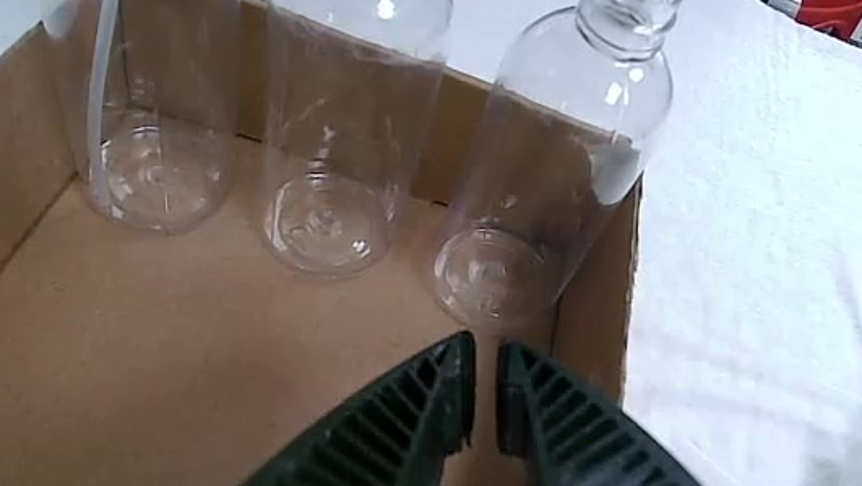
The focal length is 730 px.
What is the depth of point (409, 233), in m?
0.253
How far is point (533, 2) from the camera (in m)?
0.376
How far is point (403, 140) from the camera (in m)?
0.197
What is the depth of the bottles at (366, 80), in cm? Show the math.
Physical span ≈ 4.3 cm
Endpoints: (268, 78), (438, 83)
Span in pixels = √((438 − 268)² + (83 − 78)²) = 170 px
Distance = focal length × physical span / span in pixels = 730 × 4.3 / 170 = 18.5 cm
